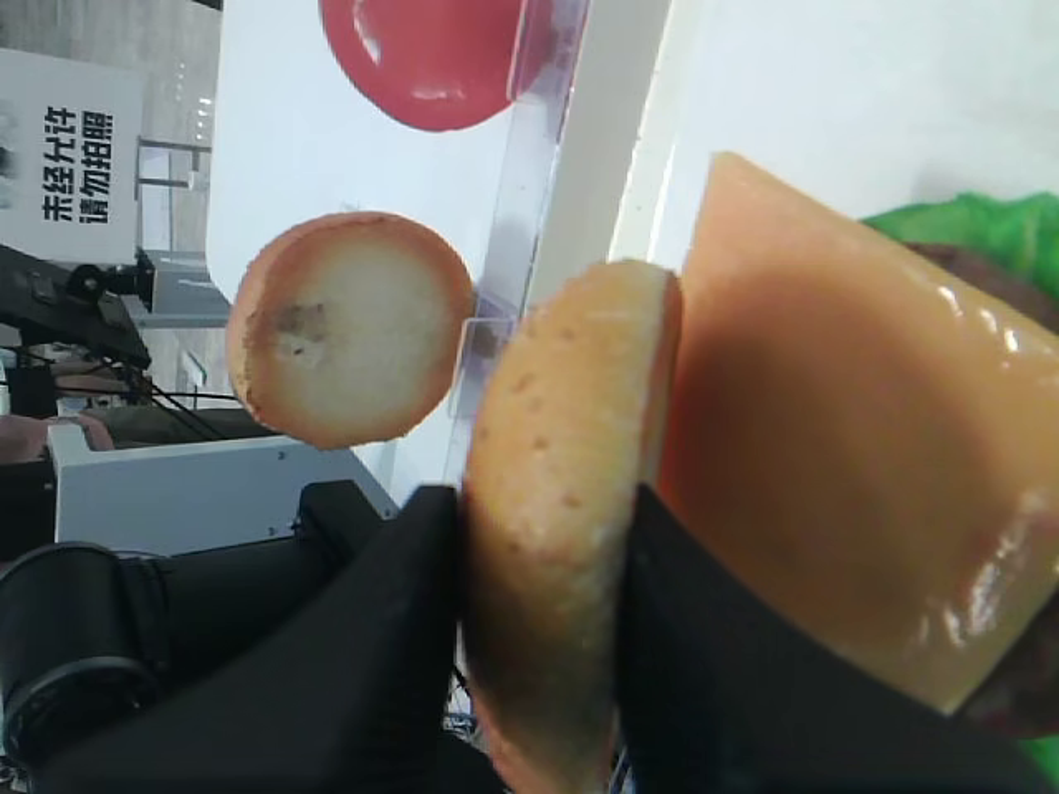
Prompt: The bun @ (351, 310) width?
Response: Somewhere near 8.6 cm.

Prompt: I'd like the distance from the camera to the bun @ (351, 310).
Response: It's 29.3 cm away.

